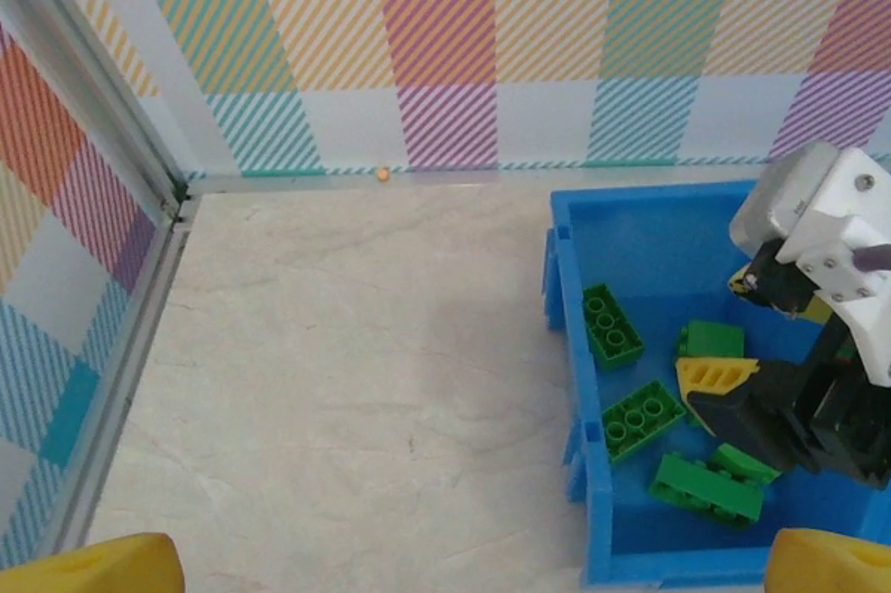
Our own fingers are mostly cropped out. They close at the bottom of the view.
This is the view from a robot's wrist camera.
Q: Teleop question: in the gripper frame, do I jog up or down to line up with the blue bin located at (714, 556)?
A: down
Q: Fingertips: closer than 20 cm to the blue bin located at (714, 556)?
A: no
